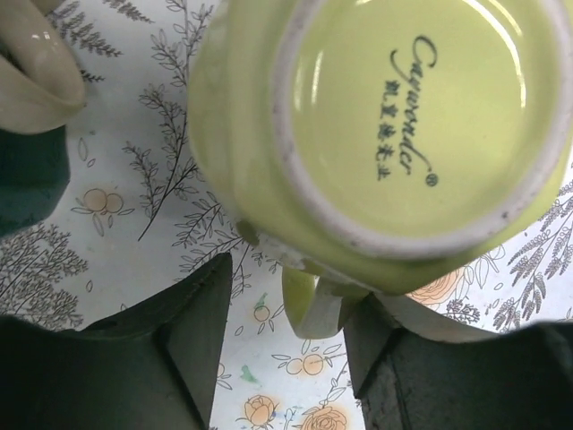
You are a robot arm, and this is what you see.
Pixel (199, 412) or pixel (292, 408), farther from camera?
Pixel (292, 408).
Pixel (202, 235) or pixel (450, 322), farther from camera?
Pixel (202, 235).
Pixel (104, 50) — depth?
~14.0 centimetres.
Distance of pixel (69, 29) from the lens?
~13.7 centimetres.
Distance of pixel (112, 103) from the lens?
~14.5 centimetres.
Estimate how far pixel (292, 408) lies from pixel (104, 50) in the physical scene.
~19.6 centimetres.
